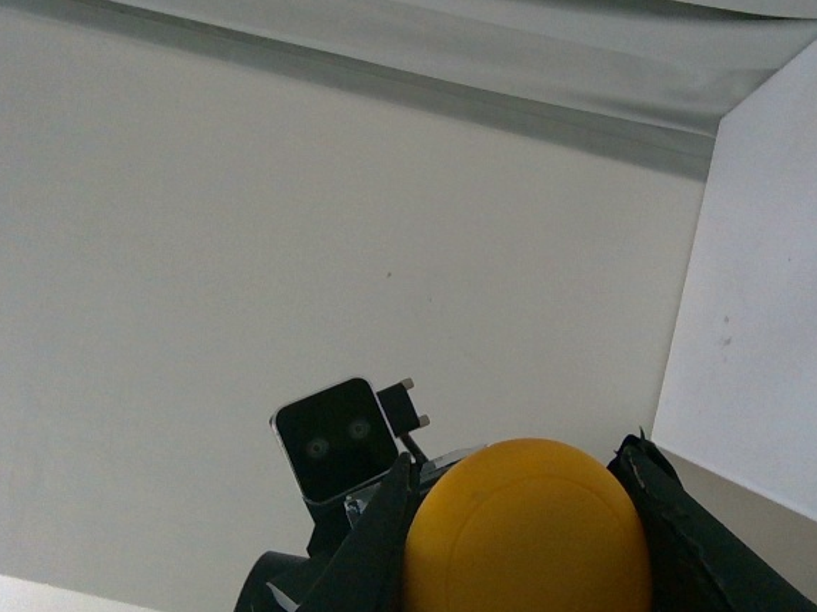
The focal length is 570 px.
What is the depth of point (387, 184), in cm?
82.2
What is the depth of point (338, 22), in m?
0.73
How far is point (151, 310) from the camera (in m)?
0.82
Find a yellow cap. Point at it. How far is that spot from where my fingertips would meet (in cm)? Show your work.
Where the fingertips would meet: at (493, 461), depth: about 10.0 cm
Yellow cap: at (528, 570), depth: about 7.5 cm
Ahead = object depth - fingertip depth = 7.5 - 10.0 = -2.5 cm
Right of the fingertips: about 0.3 cm
Down from the fingertips: about 0.9 cm
Distance = sqrt(ahead^2 + right^2 + down^2) = sqrt((-2.5)^2 + 0.3^2 + 0.9^2) = 2.7 cm
